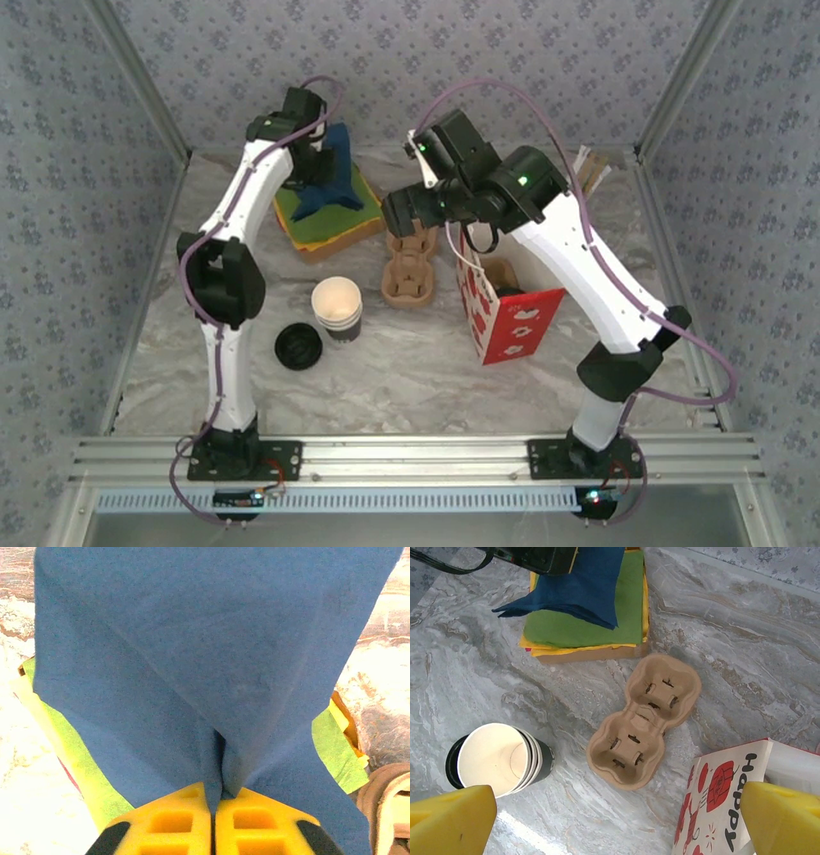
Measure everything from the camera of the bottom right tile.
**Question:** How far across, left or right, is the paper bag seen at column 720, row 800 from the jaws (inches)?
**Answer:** 3.4 to the right

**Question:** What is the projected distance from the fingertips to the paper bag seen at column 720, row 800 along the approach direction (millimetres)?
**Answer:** 82

